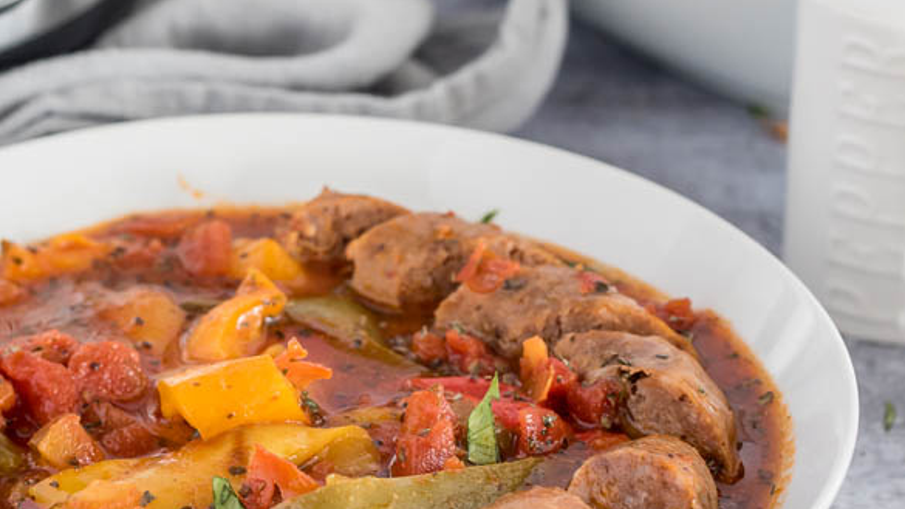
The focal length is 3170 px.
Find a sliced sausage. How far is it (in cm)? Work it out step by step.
Location: (542, 310)
Edges: (437, 310), (665, 324)
Size in pixels = sqrt((665 - 437)^2 + (324 - 310)^2) = 228 px
Actual size ≈ 5.0 cm
Depth = focal length * actual size / size in pixels = 3170 * 5.0 / 228 = 69.5 cm
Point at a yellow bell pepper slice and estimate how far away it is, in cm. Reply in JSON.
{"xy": [170, 481], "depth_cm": 62.5}
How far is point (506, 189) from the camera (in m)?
0.744
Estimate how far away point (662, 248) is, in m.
0.715
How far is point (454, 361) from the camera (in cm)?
68.1
